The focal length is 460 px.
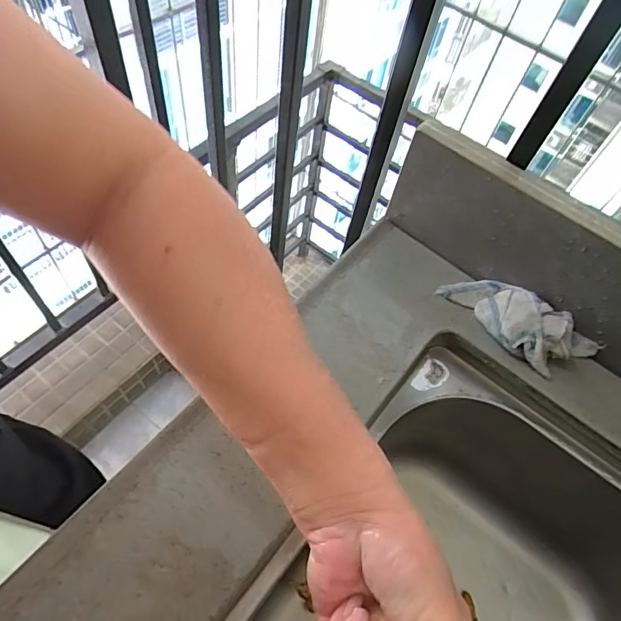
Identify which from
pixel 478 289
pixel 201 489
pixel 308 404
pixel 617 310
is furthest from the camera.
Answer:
pixel 478 289

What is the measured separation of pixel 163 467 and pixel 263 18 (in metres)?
1.124

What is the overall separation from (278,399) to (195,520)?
15.9 centimetres

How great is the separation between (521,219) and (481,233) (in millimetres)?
44

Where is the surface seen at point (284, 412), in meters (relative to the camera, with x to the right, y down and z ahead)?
(-0.013, 0.050, 0.226)

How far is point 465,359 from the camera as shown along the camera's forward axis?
1.459 ft

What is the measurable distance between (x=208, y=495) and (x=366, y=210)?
360mm

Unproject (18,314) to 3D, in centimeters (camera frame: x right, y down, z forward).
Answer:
(-67.8, 0.8, 107.6)

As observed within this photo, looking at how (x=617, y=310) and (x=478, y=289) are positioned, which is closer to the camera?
(x=617, y=310)

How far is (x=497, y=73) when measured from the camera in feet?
4.165

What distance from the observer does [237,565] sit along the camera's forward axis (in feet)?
1.025

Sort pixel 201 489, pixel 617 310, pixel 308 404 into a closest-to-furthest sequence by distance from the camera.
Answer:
1. pixel 308 404
2. pixel 201 489
3. pixel 617 310

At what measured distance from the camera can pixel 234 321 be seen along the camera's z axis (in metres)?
0.228

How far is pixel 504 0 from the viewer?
1.076 metres

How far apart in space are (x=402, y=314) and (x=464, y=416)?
0.122m

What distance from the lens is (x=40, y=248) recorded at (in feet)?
3.233

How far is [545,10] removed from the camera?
100.8cm

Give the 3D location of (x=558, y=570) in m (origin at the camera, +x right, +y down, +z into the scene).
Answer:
(0.277, 0.291, 0.518)

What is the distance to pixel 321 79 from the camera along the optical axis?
1206 millimetres

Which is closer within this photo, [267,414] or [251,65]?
[267,414]

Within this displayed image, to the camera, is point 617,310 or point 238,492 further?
point 617,310

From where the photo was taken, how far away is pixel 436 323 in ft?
1.426

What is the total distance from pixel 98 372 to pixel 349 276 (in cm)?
86.0
